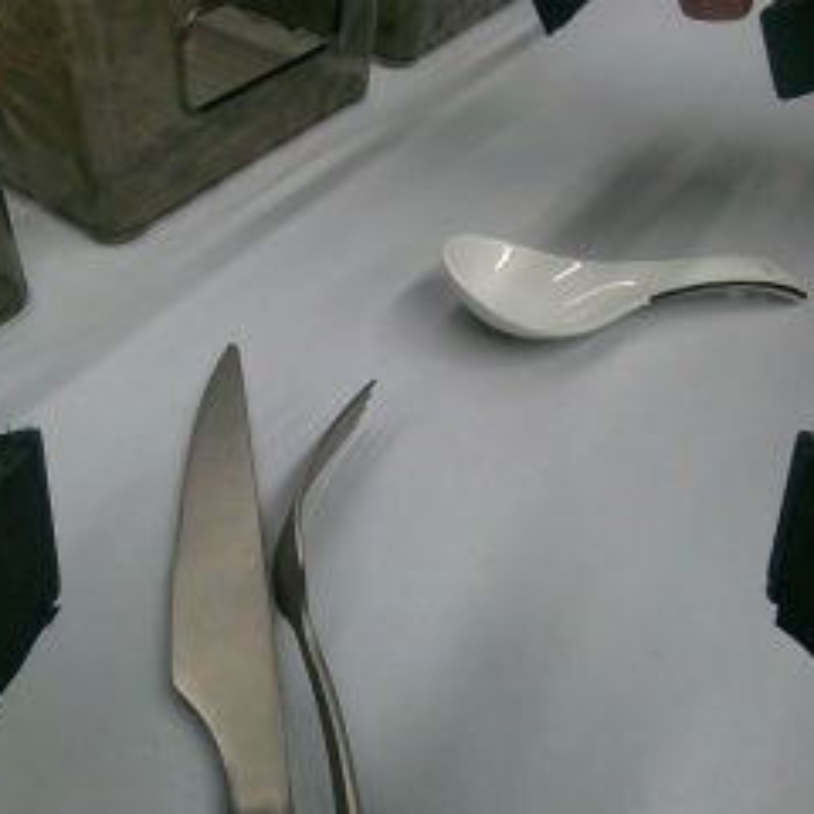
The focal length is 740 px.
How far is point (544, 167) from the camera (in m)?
0.294
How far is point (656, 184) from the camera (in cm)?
29.2
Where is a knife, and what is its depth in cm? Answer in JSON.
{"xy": [222, 639], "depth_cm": 15.3}
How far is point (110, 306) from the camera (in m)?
0.219
